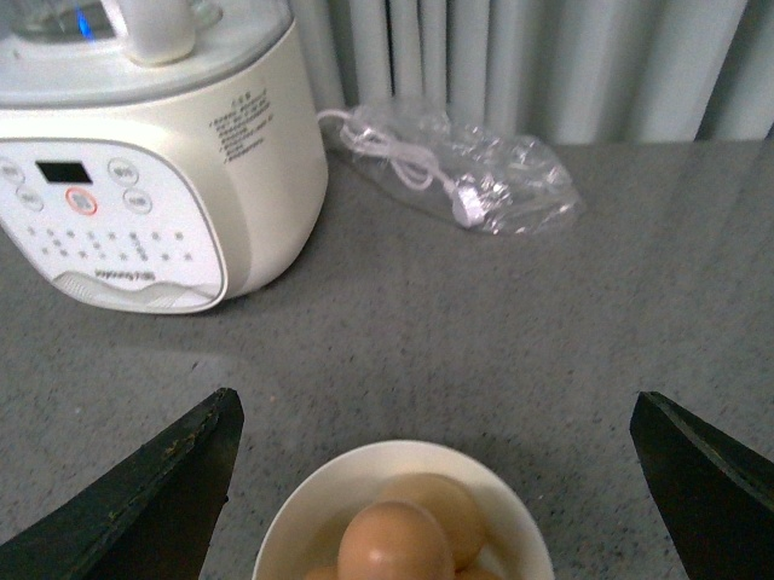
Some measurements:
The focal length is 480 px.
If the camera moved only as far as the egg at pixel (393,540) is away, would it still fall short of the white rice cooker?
yes
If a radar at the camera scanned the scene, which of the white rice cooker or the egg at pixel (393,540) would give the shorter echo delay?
the egg
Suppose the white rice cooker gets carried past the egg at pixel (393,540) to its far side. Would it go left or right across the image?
right
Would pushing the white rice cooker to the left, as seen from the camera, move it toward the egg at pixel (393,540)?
no
